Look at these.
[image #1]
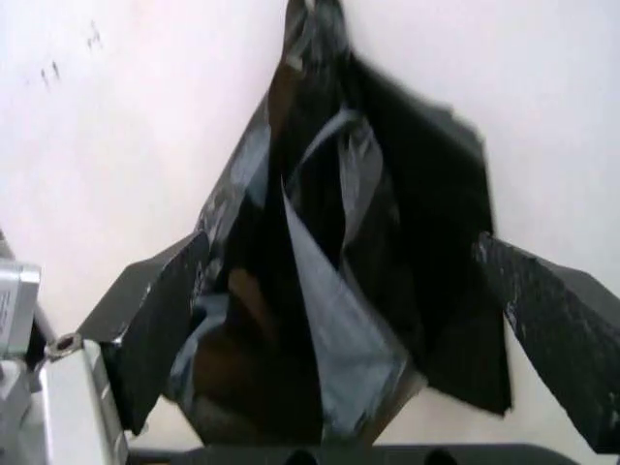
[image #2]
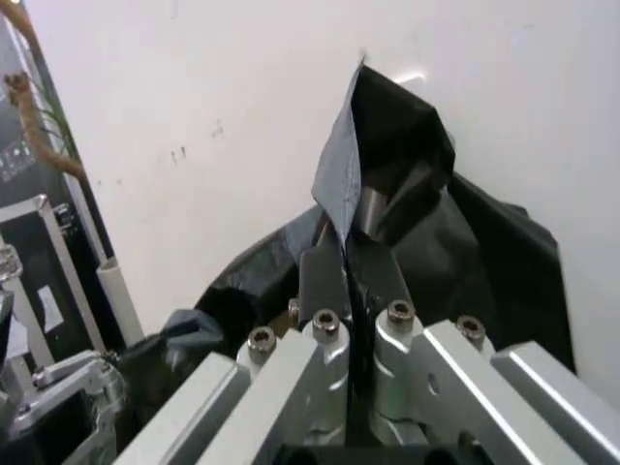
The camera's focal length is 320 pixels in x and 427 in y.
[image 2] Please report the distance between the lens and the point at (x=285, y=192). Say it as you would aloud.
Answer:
twenty-one inches
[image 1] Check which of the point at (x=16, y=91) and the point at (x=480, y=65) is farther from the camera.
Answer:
the point at (x=16, y=91)
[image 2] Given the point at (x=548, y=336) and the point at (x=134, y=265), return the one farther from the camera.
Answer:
the point at (x=134, y=265)
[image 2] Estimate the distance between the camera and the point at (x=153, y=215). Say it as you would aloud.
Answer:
twenty-seven inches
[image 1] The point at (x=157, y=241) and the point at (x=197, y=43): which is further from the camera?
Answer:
the point at (x=157, y=241)
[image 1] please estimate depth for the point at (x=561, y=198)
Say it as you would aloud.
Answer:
twelve inches
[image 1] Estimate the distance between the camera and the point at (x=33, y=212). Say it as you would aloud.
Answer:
twenty-three inches
